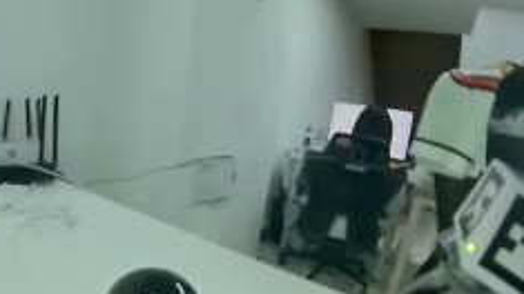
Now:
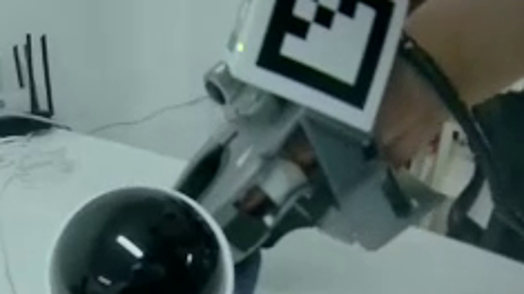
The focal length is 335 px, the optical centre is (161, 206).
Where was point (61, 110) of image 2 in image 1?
[63, 162]
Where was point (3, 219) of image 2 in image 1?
[20, 264]
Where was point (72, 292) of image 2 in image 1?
out of view
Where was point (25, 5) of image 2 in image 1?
[41, 62]
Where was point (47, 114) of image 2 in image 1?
[52, 166]
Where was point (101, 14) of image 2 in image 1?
[108, 77]
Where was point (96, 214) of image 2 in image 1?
[133, 284]
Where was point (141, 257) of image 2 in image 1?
out of view
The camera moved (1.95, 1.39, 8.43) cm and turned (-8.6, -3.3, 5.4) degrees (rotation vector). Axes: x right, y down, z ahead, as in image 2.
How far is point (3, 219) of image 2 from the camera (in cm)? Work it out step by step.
Same point in image 1: (20, 264)
Lens distortion: too large to triangulate
Estimated depth ≈ 35.3 cm
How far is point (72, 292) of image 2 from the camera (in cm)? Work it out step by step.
Same point in image 1: out of view, so can't triangulate
Estimated depth ≈ 10.3 cm
